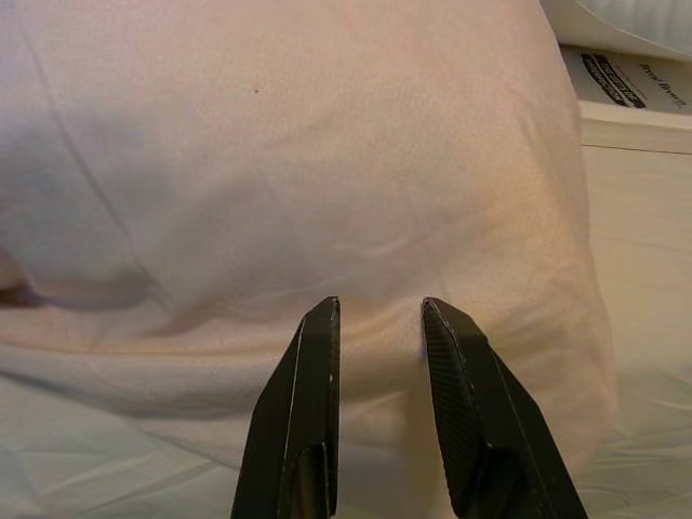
Work out how far the point at <393, 423> is from the camera's viewpoint. [inches]
roughly 4.7 in

which one is more distant the point at <85, 262> or the point at <383, 363>
the point at <85, 262>

In this photo, does the pillow cloth at <325, 162> lie less than 10 in from the point the shot was taken from?
yep

Along the optical axis, what's the offset from the point at <234, 193> to the point at <595, 396>, in inches?
roughly 1.2 in

Measure the straight-line distance from the pillow cloth at <325, 162> to the point at <520, 89>. [inches]
roughly 2.7 in

So how far away from us is the point at <520, 89> in this picture, in inches?
roughly 5.2 in

